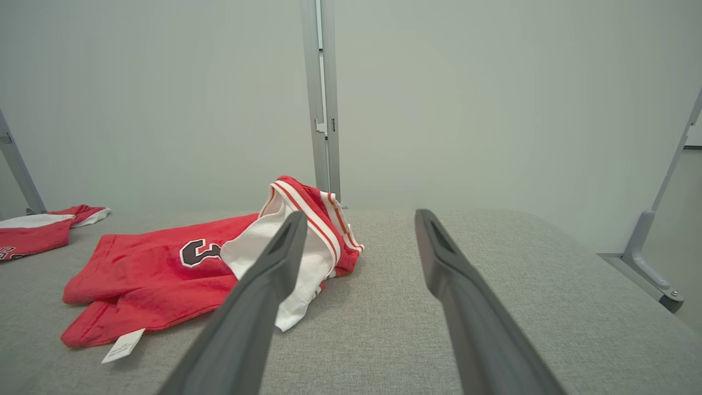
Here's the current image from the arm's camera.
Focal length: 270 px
Prompt: If I'm looking through this camera, how far away is the surface at (90, 294)?
Response: ~28.3cm.

Prompt: What's the distance from my viewpoint to the surface at (564, 48)?
Response: ~59.9cm.

Prompt: The surface at (125, 88) is how far from the camera?
Response: ~67.0cm.

Prompt: depth check: the surface at (409, 345) vs the surface at (374, 232), which is farther
Response: The surface at (374, 232).

Prompt: At what distance from the camera does the surface at (249, 118) appear?
Response: ~69.8cm.

Prompt: Estimate how far from the lens the surface at (513, 248) is.
Response: ~39.7cm.

Prompt: Estimate how far the surface at (374, 232) lies from the surface at (564, 48) in the physical scene.
Response: ~62.7cm.

